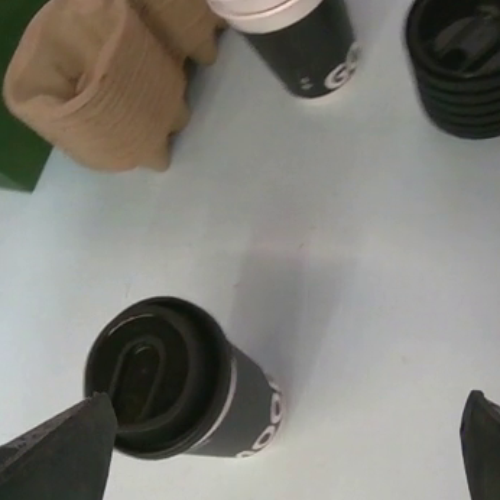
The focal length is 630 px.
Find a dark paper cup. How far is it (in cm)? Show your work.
Position in the image: (190, 390)
Edges: (119, 450), (230, 344)
Apparent size = sqrt((230 - 119)^2 + (450 - 344)^2) = 153 px
Real size: about 7.9 cm
Depth = focal length * real size / apparent size = 630 * 7.9 / 153 = 32.5 cm
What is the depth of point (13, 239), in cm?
59.8
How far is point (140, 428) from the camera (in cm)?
31.2
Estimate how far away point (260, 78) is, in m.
0.524
